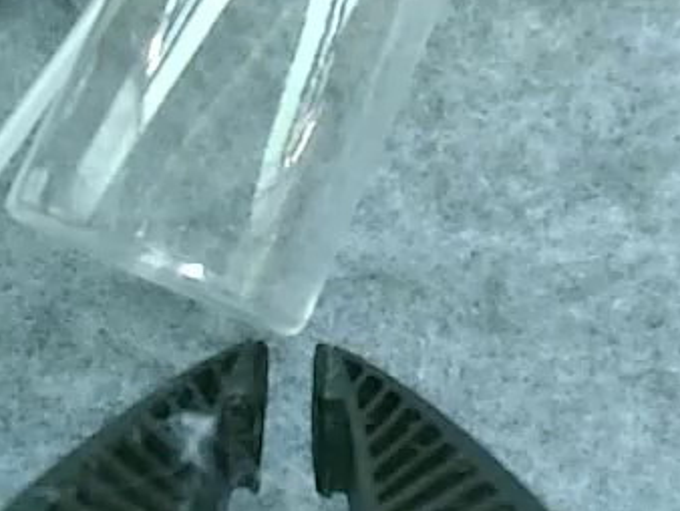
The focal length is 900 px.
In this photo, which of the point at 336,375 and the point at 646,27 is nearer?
the point at 336,375

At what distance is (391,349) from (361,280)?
11 mm

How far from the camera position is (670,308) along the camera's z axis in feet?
0.451

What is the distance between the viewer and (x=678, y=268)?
0.138m

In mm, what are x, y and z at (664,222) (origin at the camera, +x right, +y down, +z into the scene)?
(50, -5, 139)

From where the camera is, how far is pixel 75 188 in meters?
0.141

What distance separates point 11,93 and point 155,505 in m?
0.077

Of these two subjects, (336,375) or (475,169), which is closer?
(336,375)

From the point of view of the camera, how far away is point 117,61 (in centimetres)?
14.3

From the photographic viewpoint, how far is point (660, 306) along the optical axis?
138 millimetres

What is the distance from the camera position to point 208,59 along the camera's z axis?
0.143 metres

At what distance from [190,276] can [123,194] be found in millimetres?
17

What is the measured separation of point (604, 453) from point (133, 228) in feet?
0.257

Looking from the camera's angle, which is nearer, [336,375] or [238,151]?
[336,375]

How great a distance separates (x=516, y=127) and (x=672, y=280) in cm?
3.3

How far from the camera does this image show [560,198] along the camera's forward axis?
14.0 cm

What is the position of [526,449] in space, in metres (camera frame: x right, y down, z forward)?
(0.027, 0.029, 0.136)

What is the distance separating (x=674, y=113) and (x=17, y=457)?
11.3 cm

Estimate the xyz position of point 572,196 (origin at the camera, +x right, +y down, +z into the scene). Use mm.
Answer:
(36, -9, 140)

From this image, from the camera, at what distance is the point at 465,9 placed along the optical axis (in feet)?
0.470

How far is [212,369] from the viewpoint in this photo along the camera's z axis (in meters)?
0.116
